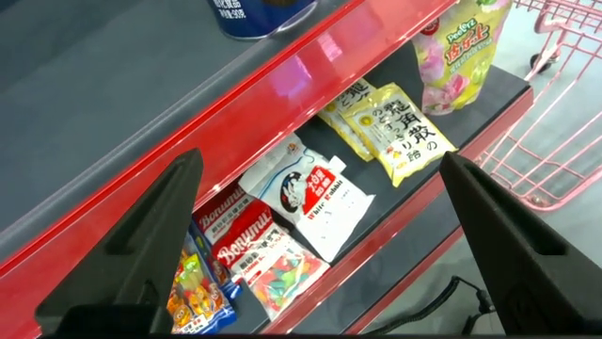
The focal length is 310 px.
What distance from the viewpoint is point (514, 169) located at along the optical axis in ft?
3.359

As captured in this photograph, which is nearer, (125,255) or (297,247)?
(125,255)

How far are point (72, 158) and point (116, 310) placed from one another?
0.142 m

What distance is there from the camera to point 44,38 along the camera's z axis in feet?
0.864

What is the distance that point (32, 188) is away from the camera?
6.69 inches

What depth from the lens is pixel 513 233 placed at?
0.279 feet

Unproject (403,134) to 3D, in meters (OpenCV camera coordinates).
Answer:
(0.190, -0.079, 0.569)

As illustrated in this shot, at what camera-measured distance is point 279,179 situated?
558 millimetres

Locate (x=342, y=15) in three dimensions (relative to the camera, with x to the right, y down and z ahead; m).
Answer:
(0.025, -0.091, 0.174)

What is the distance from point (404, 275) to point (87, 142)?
33.55 inches

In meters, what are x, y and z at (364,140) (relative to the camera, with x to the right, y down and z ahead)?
(0.123, -0.069, 0.586)

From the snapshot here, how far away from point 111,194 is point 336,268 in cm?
43.0

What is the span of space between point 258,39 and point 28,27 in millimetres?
255

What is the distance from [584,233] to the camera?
3.051ft

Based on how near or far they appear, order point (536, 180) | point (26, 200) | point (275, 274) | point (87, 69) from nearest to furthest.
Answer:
point (26, 200), point (87, 69), point (275, 274), point (536, 180)

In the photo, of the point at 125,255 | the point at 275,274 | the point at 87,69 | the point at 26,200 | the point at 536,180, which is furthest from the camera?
the point at 536,180

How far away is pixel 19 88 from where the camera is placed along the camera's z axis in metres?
0.234

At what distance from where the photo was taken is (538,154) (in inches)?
40.65

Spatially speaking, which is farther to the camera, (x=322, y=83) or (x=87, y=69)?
(x=87, y=69)

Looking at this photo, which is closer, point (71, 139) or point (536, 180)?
point (71, 139)

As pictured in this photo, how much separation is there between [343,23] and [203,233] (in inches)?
19.88

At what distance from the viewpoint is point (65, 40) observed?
0.819 ft

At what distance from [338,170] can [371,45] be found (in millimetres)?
386
